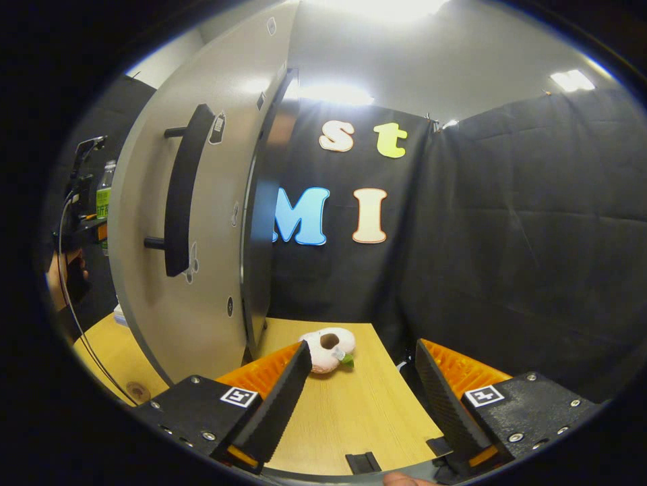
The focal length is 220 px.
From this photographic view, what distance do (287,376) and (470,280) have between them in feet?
2.558

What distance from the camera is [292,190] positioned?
0.974 m

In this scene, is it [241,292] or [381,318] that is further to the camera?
[381,318]

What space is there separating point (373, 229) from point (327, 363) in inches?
27.28

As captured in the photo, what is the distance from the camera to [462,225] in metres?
0.717

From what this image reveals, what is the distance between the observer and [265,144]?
1.332 ft

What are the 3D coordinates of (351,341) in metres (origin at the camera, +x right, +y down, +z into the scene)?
(0.068, 0.309, 0.538)

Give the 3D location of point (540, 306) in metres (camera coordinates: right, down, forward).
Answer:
(0.609, 0.212, 0.352)

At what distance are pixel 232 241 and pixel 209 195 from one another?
0.141m

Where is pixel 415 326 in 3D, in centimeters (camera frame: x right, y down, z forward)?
(39.6, 42.4, 82.8)

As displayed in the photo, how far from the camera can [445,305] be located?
28.21 inches

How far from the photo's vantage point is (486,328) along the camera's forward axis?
1.708ft

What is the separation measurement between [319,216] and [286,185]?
0.771 ft

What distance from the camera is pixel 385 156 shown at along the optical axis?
101.2 centimetres

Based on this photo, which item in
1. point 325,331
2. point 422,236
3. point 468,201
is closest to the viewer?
point 325,331

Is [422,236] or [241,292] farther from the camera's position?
[422,236]

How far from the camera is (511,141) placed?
19.51 inches

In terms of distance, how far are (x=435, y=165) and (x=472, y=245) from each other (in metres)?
0.541

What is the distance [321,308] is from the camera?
0.925 metres

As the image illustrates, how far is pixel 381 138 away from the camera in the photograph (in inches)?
40.27

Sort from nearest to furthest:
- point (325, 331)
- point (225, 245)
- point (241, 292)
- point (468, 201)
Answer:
point (225, 245) < point (241, 292) < point (325, 331) < point (468, 201)

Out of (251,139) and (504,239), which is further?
(504,239)

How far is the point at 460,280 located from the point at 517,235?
0.297m
